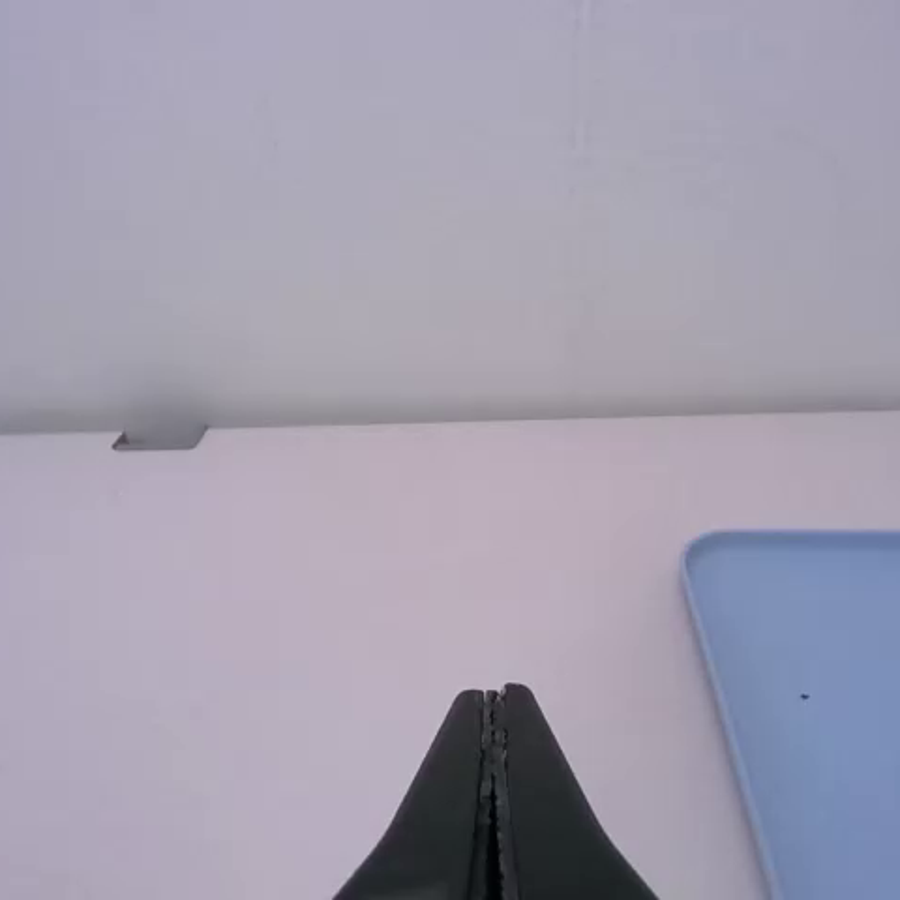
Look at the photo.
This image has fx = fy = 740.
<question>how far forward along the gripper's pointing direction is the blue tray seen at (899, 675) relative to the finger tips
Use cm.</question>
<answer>20.0</answer>
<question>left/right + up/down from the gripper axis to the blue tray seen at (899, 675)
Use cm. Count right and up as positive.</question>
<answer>[+19.4, -17.4]</answer>
